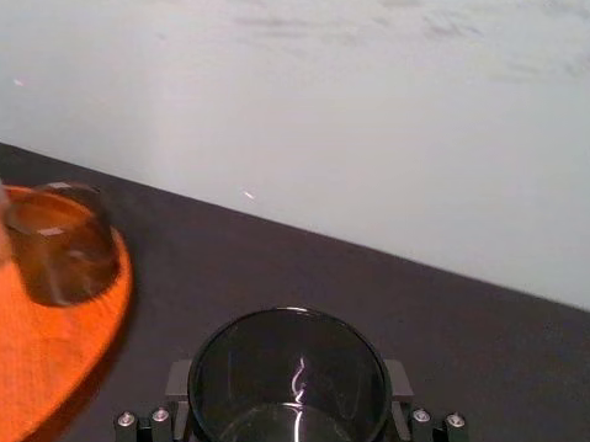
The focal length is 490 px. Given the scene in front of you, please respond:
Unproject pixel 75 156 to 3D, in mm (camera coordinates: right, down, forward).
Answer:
(-242, -71, 523)

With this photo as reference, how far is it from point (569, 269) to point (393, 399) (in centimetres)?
23.4

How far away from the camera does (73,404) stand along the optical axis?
24.1cm

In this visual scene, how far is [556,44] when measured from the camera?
28.8 cm

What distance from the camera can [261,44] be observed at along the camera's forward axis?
1.210ft

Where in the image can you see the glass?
(290, 403)

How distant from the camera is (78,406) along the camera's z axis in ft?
0.798

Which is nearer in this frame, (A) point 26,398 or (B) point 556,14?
(A) point 26,398

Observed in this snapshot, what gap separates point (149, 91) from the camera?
17.22 inches

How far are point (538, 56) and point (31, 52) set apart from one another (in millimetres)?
462

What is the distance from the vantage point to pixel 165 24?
1.309ft

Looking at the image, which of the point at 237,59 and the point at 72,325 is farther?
the point at 237,59

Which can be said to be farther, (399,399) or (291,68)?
(291,68)

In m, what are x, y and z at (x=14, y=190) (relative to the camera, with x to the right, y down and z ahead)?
(-0.249, -0.027, 0.417)

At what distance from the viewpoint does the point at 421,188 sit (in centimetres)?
36.1

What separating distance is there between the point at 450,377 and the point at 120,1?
388 mm

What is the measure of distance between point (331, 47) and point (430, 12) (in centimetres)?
7.0

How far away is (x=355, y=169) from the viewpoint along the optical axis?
1.240 ft
